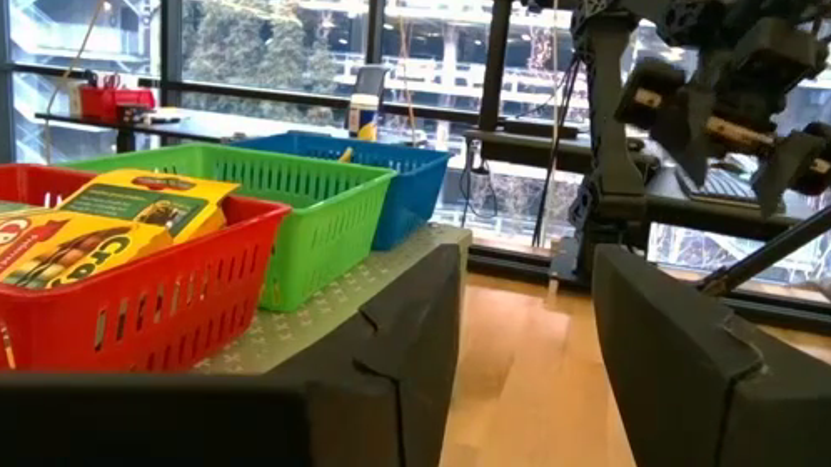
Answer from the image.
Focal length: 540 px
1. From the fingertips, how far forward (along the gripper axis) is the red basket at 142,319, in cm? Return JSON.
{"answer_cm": 4.9}
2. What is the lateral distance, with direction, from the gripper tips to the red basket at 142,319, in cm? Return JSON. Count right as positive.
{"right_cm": -11.7}
